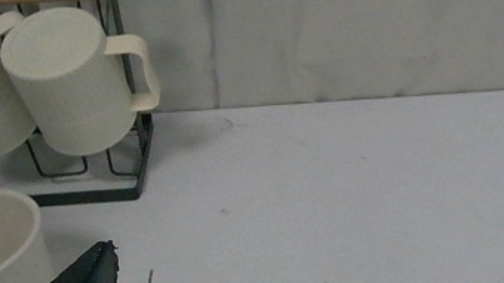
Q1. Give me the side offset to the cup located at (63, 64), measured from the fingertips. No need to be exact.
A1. Left by 17 centimetres

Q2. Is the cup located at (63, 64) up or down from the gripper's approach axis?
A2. Down

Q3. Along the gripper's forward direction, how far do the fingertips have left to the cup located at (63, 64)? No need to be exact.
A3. 30 centimetres

